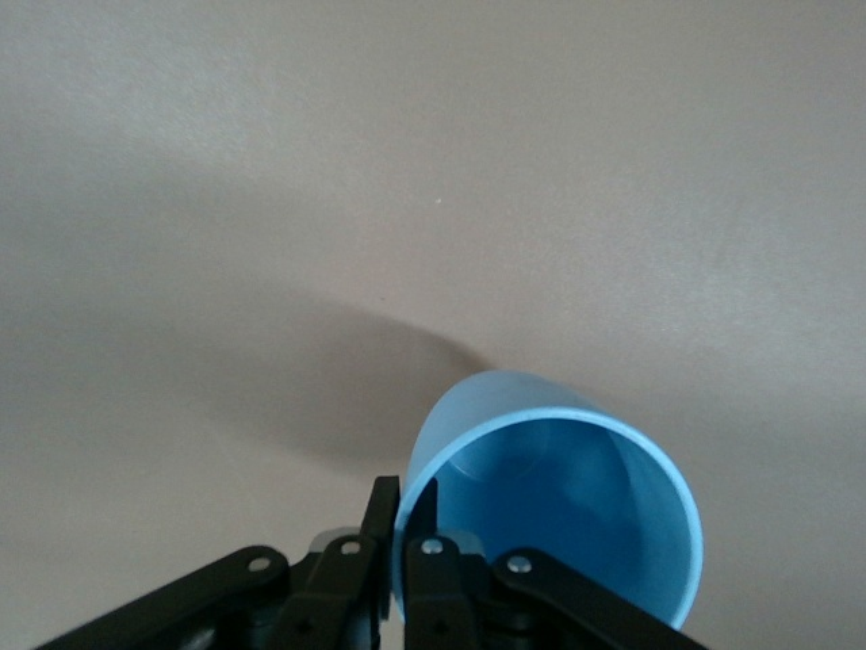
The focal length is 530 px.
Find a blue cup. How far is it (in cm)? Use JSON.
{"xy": [533, 467], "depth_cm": 23.6}
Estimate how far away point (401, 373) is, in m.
0.239
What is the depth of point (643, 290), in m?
0.234
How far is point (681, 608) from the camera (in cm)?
13.3
